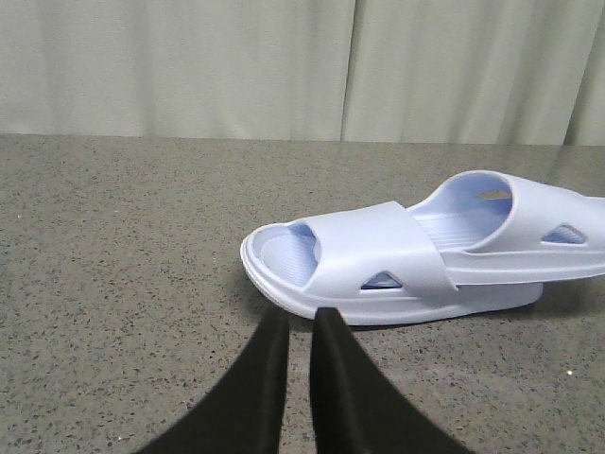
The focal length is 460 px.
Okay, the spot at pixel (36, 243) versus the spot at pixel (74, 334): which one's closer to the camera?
the spot at pixel (74, 334)
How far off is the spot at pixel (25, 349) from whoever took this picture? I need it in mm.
around 265 millimetres
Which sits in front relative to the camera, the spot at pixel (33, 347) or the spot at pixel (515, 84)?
the spot at pixel (33, 347)
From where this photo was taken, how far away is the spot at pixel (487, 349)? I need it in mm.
around 311 millimetres
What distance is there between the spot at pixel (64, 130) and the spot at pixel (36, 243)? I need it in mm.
around 240 millimetres
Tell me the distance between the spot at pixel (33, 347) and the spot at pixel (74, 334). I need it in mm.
around 21 millimetres
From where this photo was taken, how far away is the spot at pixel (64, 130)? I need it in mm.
around 548 millimetres
